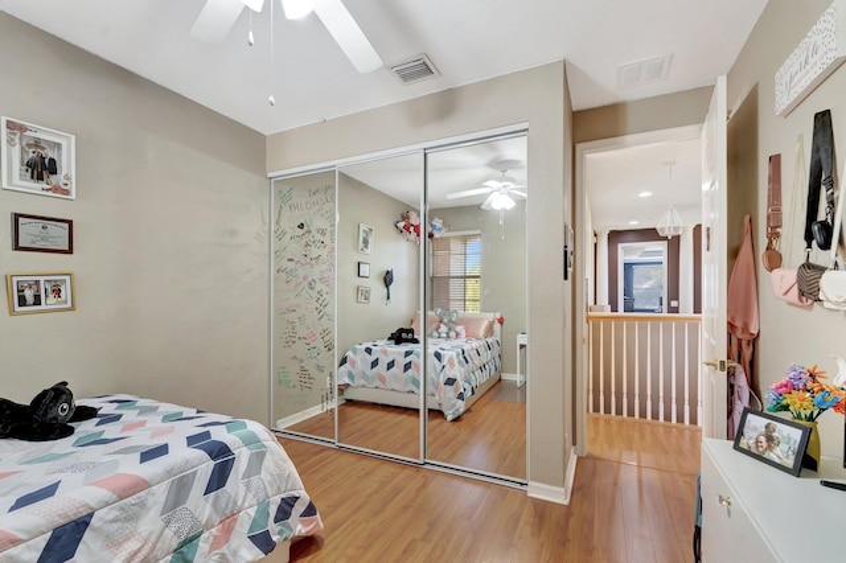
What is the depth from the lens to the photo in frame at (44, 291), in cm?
202.3
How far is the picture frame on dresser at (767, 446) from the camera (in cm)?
110.9
